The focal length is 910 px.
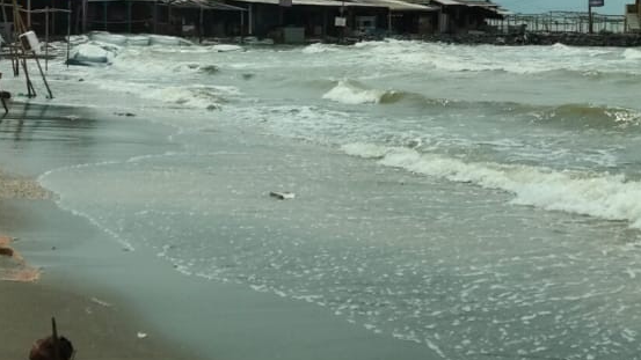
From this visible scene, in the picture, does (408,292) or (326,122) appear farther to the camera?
(326,122)

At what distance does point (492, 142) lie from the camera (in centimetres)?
1503

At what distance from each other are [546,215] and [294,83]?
1917 cm

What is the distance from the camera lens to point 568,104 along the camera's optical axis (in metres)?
19.4

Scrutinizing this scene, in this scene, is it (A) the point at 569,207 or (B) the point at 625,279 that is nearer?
(B) the point at 625,279

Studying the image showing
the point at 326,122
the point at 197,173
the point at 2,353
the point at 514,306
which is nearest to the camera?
the point at 2,353

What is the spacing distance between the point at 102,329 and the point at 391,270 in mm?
2362

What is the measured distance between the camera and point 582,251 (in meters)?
7.74

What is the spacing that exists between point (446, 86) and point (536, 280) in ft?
66.3

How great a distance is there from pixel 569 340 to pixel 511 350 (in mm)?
413

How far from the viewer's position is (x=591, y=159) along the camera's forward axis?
1312cm

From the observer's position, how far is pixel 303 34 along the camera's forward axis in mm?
51679

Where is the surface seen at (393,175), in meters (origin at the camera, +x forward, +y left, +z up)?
(11.95, -0.97, 0.06)

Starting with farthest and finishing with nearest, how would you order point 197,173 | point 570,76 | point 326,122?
point 570,76 > point 326,122 > point 197,173

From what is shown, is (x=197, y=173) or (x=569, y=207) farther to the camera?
(x=197, y=173)

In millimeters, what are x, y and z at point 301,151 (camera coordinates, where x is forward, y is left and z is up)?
(14112, 259, 453)

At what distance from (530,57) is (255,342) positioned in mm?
38706

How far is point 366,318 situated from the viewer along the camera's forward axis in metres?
5.97

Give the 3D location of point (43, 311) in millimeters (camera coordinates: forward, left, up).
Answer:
(5880, 1632, -775)

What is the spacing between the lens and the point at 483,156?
13250mm

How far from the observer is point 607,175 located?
11.2 metres

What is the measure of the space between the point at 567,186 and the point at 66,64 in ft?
80.7

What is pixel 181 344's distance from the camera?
5.46m
